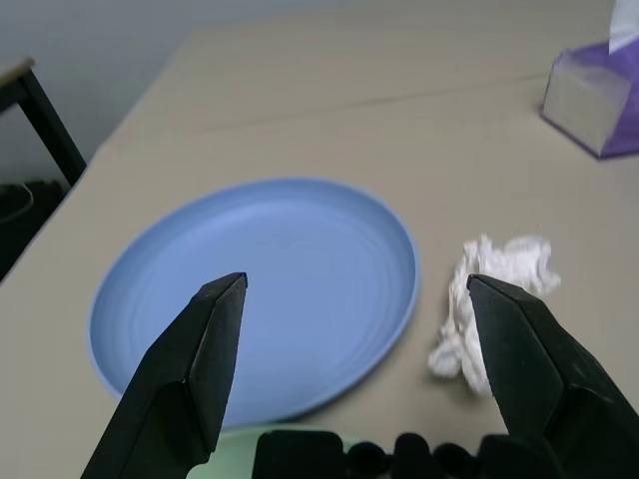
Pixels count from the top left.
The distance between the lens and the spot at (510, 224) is 27.0 cm.
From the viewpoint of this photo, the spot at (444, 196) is 30.4 cm away.
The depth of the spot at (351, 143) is 39.2 cm.
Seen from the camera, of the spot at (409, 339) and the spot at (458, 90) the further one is the spot at (458, 90).
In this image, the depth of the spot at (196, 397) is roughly 7.7 cm.
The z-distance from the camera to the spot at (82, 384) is 21.6 cm.
